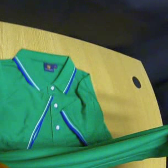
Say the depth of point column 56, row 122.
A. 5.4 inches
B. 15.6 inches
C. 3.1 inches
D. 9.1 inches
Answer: B
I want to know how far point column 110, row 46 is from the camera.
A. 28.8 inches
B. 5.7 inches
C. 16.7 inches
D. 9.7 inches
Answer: A
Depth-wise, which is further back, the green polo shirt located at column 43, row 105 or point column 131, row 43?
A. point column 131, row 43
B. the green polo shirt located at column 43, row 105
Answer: A
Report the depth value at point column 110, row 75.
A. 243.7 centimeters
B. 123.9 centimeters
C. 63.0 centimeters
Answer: C
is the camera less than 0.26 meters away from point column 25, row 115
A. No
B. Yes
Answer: A
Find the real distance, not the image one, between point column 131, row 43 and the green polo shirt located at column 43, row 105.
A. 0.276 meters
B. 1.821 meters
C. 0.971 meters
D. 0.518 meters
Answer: D
